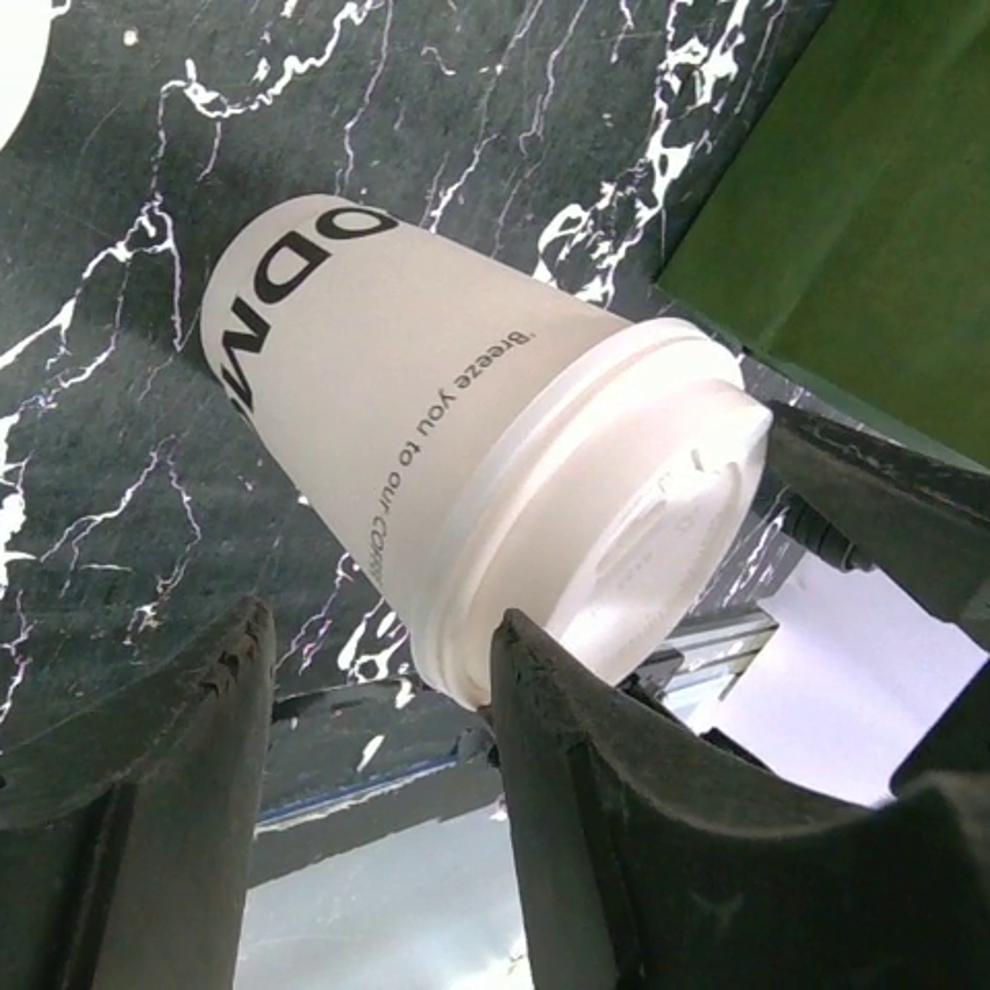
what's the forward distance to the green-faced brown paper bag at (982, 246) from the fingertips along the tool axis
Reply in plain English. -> I'd say 15.7 cm.
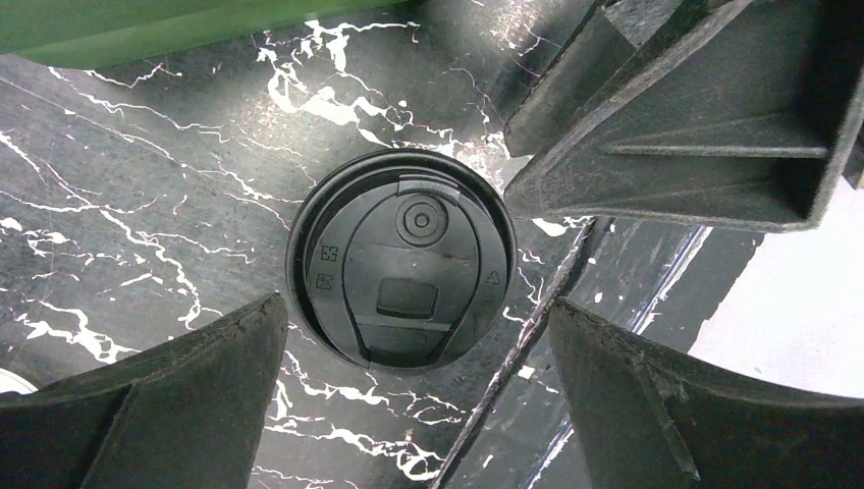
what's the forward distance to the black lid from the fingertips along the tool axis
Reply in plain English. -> I'd say 1.2 cm.
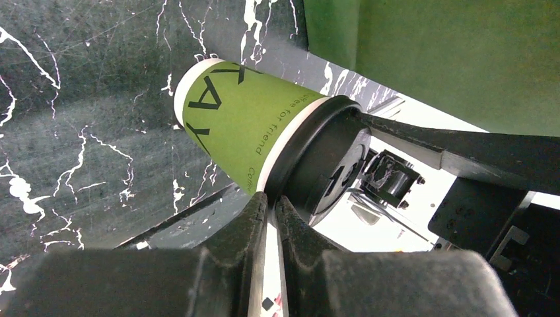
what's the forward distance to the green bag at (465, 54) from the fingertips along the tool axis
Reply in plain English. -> I'd say 8.4 cm.
